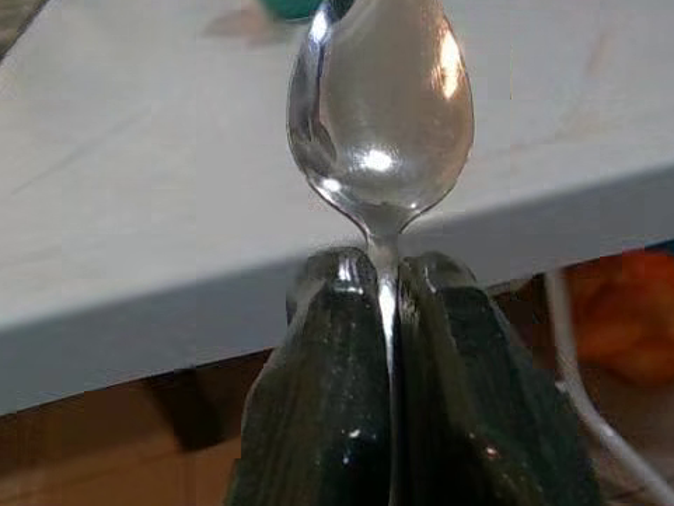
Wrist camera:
<question>I'd like the distance from the camera to the white table seen at (555, 132). In cm, please.</question>
<answer>The camera is separated from the white table seen at (555, 132) by 24.6cm.</answer>
<question>I'd like the distance from the camera to the spoon seen at (380, 96). In cm, please.</question>
<answer>The camera is separated from the spoon seen at (380, 96) by 11.8cm.</answer>
<question>I'd like the distance from the camera to the spot at (603, 48). In cm, please.</question>
<answer>The camera is separated from the spot at (603, 48) by 31.2cm.</answer>
<question>I'd like the distance from the camera to the spot at (20, 37). In cm, please.</question>
<answer>The camera is separated from the spot at (20, 37) by 48.3cm.</answer>
<question>I'd like the distance from the camera to the spot at (32, 138). In cm, please.</question>
<answer>The camera is separated from the spot at (32, 138) by 30.6cm.</answer>
<question>I'd like the distance from the camera to the spot at (105, 163). In cm, please.</question>
<answer>The camera is separated from the spot at (105, 163) by 27.0cm.</answer>
<question>What is the Euclidean distance between the spot at (20, 37) and the white table seen at (555, 132) in cm?</question>
<answer>The distance separating the spot at (20, 37) and the white table seen at (555, 132) is roughly 45.6cm.</answer>
<question>From where this photo was taken, how far away is the spot at (666, 383) in cm?</question>
<answer>In camera coordinates, the spot at (666, 383) has a depth of 94.3cm.</answer>
